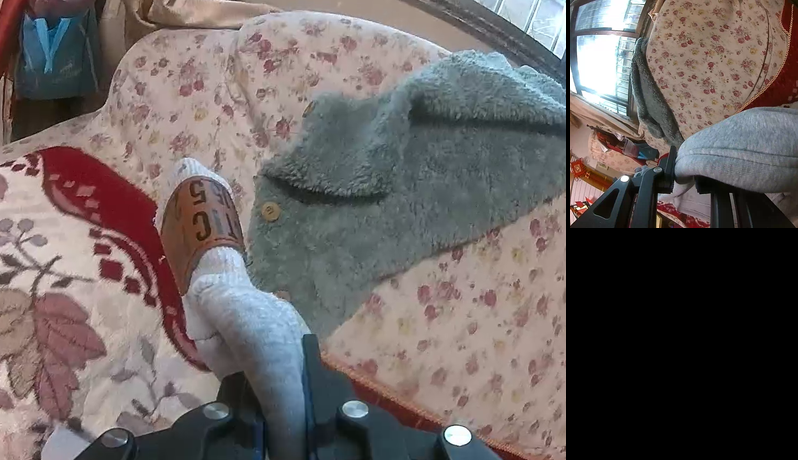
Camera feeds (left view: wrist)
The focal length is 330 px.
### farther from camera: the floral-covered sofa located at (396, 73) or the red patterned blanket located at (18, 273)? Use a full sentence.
Measured from the camera, the farther of the floral-covered sofa located at (396, 73) and the red patterned blanket located at (18, 273) is the floral-covered sofa.

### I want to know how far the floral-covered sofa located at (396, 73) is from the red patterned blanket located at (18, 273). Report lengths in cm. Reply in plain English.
Straight-line distance, the floral-covered sofa located at (396, 73) to the red patterned blanket located at (18, 273): 55.7 centimeters.

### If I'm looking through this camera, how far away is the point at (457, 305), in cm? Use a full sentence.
From the lens, the point at (457, 305) is about 43.8 centimeters away.

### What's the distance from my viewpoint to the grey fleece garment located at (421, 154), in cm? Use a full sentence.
The camera is separated from the grey fleece garment located at (421, 154) by 42.0 centimeters.

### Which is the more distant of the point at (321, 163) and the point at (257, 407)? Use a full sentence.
Comparing the point at (321, 163) with the point at (257, 407), the object at greater depth is the point at (321, 163).

